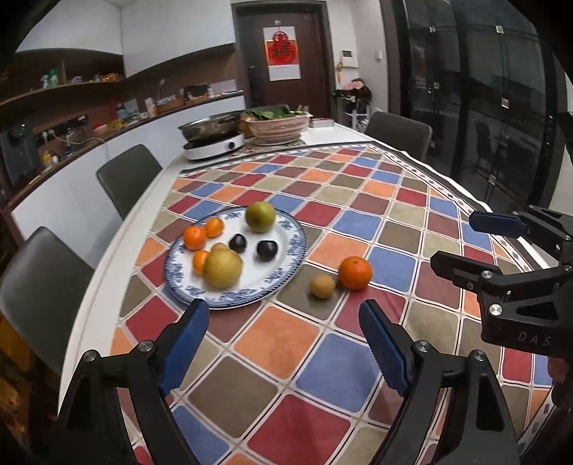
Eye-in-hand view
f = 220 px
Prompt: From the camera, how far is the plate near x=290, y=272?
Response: Roughly 26.5 centimetres.

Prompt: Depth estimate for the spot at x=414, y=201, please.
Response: 38.6 centimetres from the camera.

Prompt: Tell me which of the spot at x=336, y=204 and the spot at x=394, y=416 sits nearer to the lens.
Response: The spot at x=394, y=416, by the look of it.

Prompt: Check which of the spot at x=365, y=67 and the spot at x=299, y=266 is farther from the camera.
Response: The more distant is the spot at x=365, y=67.

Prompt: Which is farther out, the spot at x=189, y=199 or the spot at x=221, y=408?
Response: The spot at x=189, y=199 is the more distant one.

